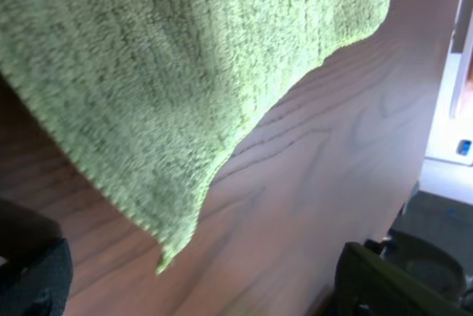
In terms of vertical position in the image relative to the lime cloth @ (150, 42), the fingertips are further down.
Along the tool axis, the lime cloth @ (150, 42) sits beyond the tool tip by 3.1 cm.
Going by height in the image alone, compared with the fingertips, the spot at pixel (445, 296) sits lower.
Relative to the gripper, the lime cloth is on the left.
